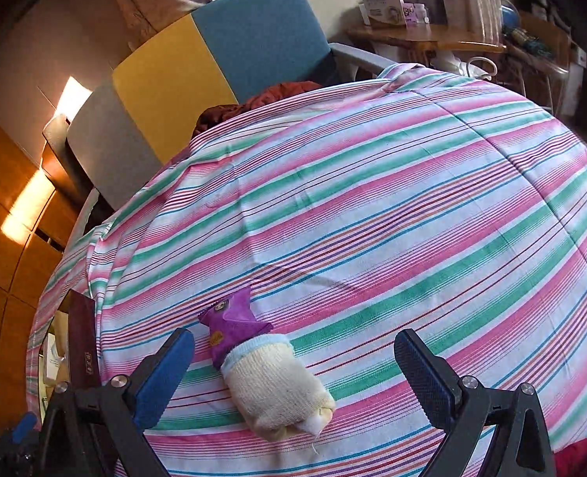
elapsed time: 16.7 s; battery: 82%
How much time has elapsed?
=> 16.7 s
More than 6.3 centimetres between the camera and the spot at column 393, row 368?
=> yes
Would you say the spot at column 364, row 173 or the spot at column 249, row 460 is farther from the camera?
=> the spot at column 364, row 173
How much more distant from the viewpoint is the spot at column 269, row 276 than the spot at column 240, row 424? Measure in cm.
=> 7.2 centimetres
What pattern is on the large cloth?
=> Multicoloured stripes
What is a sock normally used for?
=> It is worn on the foot to keep it warm and comfortable.
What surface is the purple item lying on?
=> A bed with a cloth cover
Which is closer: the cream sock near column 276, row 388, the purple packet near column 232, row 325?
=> the cream sock
